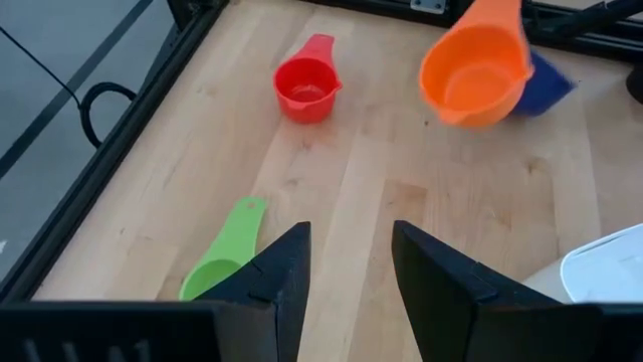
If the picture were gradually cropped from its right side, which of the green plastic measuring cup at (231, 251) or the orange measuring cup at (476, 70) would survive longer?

The green plastic measuring cup

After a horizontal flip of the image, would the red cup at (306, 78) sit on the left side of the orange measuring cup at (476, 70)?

No

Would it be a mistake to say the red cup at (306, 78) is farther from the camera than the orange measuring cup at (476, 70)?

No

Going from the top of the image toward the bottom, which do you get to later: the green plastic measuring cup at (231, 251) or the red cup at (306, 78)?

The green plastic measuring cup

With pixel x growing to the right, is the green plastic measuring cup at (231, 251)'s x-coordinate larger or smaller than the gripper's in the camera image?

Smaller

